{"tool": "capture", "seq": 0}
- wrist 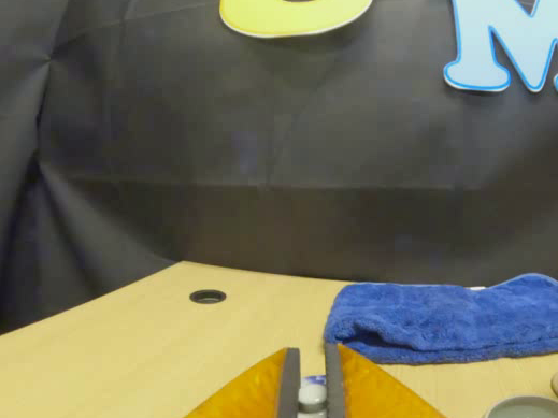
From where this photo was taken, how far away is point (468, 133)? approximately 0.500 m
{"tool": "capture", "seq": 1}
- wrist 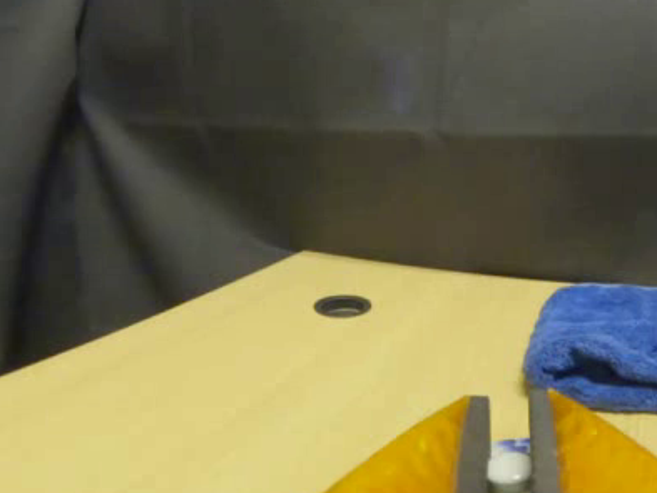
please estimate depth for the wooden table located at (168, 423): approximately 0.322 m
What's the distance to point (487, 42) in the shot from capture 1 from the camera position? approximately 0.518 m
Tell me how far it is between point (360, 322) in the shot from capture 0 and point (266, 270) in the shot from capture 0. approximately 0.316 m
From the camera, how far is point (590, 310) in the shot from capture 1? approximately 0.429 m
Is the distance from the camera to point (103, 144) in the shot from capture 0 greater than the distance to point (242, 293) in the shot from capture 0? yep
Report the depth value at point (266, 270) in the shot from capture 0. approximately 0.651 m
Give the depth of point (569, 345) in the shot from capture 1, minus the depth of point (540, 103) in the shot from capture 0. -0.100 m
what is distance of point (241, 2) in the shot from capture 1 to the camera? approximately 0.616 m
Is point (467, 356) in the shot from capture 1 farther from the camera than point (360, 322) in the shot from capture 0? yep
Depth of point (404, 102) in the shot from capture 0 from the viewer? approximately 0.525 m
